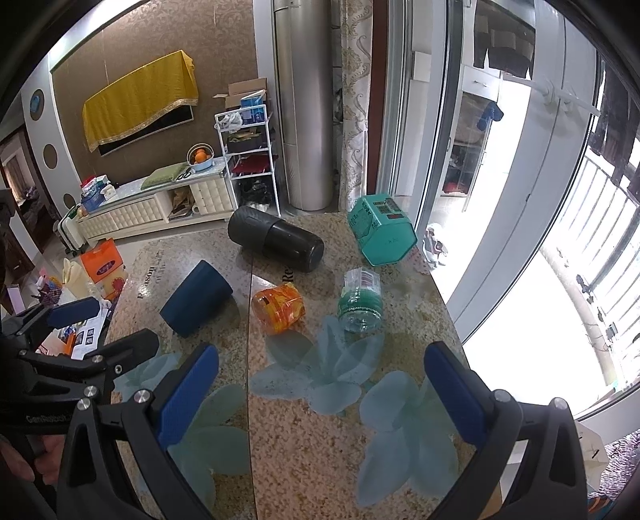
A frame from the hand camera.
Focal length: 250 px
To get to the white shelf rack at pixel (267, 149), what vertical direction in the photo does the black cylinder need to move in?
[1] down [2] up

2

For grasp planning: is the width of the black cylinder less than 2 in?
[1] Yes [2] No

2

Which is true of the black cylinder compared with the white shelf rack at pixel (267, 149): it is farther from the camera, or it is closer to the camera?
[1] closer [2] farther

1

